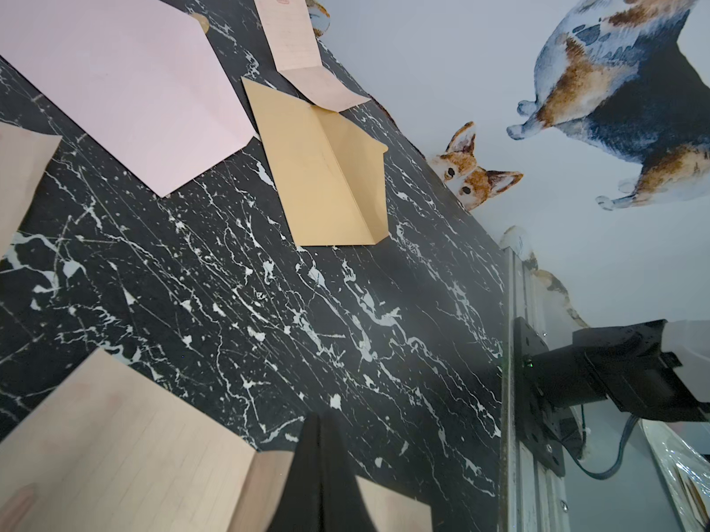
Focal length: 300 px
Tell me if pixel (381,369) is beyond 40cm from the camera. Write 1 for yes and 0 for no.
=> 0
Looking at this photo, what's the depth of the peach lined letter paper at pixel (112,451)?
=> approximately 13.1cm
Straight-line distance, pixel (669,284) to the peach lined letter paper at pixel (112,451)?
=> approximately 83.6cm
